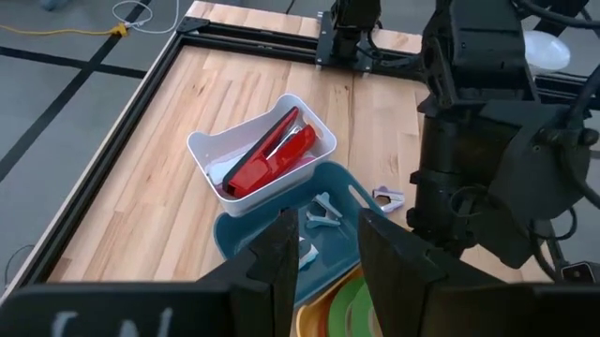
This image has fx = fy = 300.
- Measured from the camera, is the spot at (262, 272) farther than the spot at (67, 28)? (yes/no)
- No
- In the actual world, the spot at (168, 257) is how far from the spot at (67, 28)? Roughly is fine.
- Around 2.38 m
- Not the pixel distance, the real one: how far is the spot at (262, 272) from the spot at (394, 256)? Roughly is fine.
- Around 0.03 m
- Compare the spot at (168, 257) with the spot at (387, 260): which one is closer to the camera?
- The spot at (387, 260)
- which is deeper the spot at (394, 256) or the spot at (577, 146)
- The spot at (577, 146)
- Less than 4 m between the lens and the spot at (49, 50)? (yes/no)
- Yes
